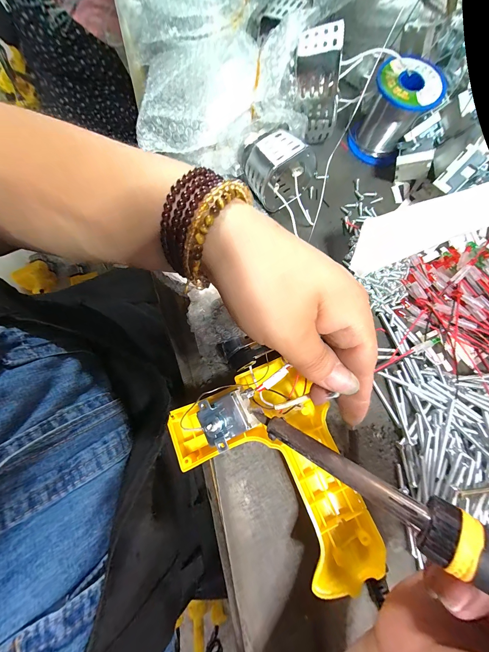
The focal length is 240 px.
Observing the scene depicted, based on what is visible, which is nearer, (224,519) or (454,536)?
(454,536)

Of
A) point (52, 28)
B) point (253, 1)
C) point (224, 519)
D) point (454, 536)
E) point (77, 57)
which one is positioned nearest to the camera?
point (454, 536)

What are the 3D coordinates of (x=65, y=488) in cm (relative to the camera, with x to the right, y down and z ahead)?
(-9.6, 8.7, 13.0)

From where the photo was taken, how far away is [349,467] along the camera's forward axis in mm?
130

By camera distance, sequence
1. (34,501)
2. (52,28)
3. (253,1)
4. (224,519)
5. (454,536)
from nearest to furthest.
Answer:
(454,536) → (34,501) → (224,519) → (253,1) → (52,28)

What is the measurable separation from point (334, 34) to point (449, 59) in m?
0.164

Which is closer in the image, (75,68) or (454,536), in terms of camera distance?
(454,536)

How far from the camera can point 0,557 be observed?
0.355 ft

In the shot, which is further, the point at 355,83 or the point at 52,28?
the point at 52,28

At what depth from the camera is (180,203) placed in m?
0.111

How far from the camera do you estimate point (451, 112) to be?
24.3 centimetres

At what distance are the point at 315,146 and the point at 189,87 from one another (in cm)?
14.7

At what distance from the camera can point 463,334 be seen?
0.228m

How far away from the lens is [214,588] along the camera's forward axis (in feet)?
1.082

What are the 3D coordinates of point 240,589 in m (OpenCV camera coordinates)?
(-0.003, 0.189, 0.176)

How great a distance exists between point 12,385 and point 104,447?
5.9cm

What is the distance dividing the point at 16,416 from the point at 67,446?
0.029 meters

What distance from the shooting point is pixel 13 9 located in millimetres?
501

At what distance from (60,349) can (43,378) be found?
23 millimetres

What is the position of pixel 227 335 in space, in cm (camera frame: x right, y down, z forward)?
(-1.2, 0.7, 17.5)

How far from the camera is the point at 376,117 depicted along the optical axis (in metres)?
0.261

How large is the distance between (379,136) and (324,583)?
40.7 cm

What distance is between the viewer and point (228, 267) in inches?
4.34
